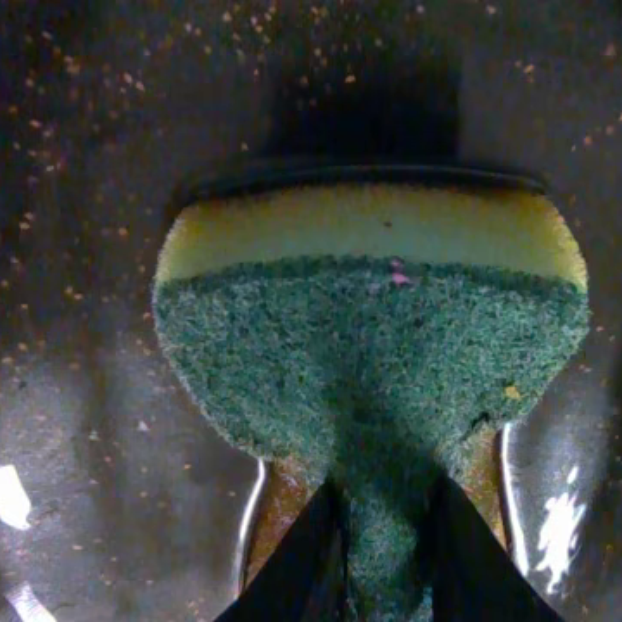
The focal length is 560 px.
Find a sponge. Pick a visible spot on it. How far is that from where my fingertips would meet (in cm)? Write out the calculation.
Where the fingertips would meet: at (390, 511), depth ≈ 9.5 cm
Sponge: at (370, 304), depth ≈ 7.6 cm
Ahead = object depth − fingertip depth = 7.6 − 9.5 = -1.9 cm
Right of the fingertips ≈ -0.2 cm
Down from the fingertips ≈ -3.5 cm
Distance = √(ahead² + right² + down²) = √((-1.9)² + (-0.2)² + (-3.5)²) = 4.0 cm
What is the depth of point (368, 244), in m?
0.08
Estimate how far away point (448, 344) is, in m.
0.08
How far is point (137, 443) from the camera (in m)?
0.11
